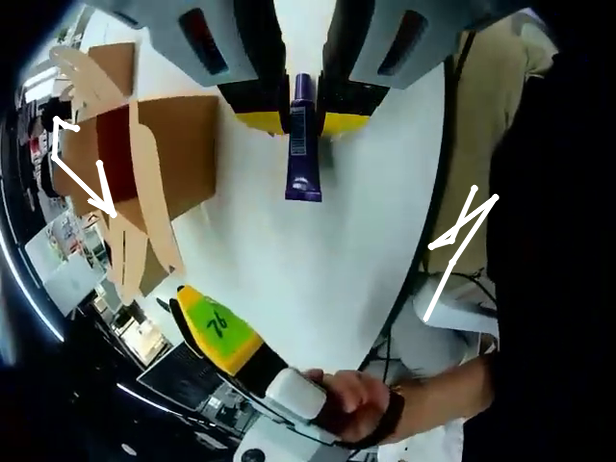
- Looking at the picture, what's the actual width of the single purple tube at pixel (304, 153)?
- 0.016 m
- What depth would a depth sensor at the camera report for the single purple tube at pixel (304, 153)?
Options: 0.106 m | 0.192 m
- 0.106 m
